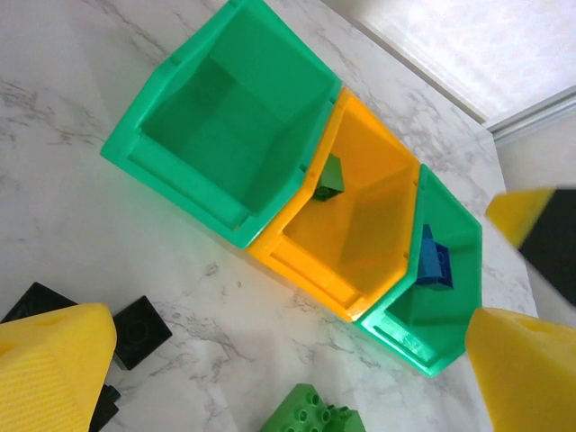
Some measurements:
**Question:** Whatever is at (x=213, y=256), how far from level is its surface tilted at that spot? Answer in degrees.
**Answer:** 0

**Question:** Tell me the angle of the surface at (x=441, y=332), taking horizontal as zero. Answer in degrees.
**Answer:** 85

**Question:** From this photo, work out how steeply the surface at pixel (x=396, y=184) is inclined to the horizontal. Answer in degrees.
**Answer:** 89

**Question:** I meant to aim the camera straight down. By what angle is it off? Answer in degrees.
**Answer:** 42

